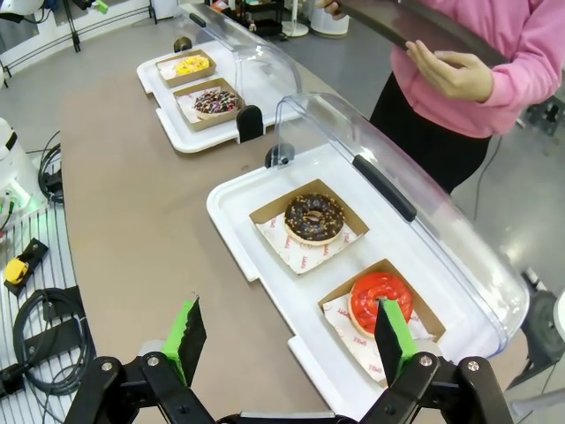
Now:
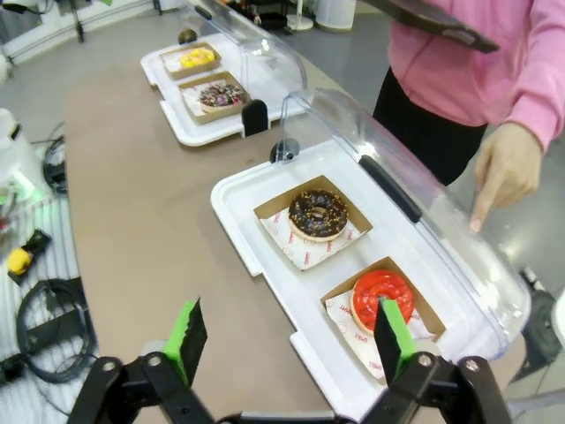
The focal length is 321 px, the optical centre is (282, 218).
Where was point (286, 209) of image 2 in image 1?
[282, 214]
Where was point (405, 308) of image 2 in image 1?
[404, 309]
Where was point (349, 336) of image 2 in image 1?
[347, 339]
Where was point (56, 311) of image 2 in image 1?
[54, 321]
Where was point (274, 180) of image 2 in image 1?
[269, 185]
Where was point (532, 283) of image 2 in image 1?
[535, 284]
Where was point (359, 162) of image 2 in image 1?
[353, 164]
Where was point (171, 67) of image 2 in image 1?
[166, 75]
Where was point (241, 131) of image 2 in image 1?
[236, 137]
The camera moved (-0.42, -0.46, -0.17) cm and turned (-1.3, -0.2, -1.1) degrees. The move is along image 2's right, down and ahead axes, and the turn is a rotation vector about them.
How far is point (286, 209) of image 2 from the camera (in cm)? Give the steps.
Same point in image 1: (282, 214)
Lens distortion: small
With the camera's turn undone = (282, 214) rotated by (1.3, 0.2, 1.1) degrees = (283, 207)
Shift in x = 283 - 286 = -3 px, too small to triangulate
Estimated depth ≈ 52.1 cm
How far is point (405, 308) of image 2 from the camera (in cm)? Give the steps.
Same point in image 1: (404, 309)
Lens distortion: too large to triangulate
Estimated depth ≈ 40.5 cm
